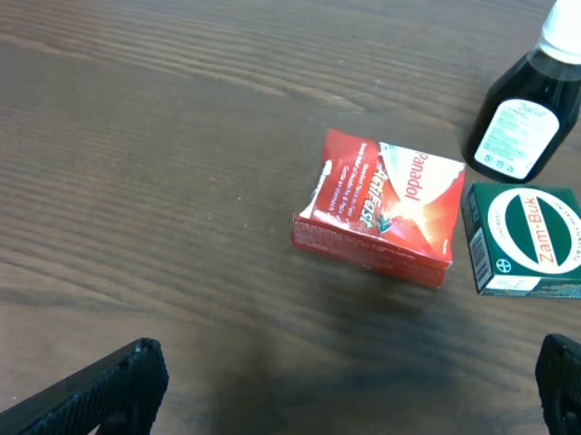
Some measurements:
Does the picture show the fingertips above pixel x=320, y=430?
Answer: yes
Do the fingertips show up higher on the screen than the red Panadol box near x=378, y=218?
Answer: no
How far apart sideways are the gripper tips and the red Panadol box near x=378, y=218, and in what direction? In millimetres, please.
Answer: 20 mm to the right
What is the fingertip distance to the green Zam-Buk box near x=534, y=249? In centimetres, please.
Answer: around 15.6 cm
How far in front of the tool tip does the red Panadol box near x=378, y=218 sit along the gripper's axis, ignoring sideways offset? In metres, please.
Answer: around 0.115 m
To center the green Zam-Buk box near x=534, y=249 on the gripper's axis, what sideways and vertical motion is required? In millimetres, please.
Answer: 104 mm to the right, 36 mm down
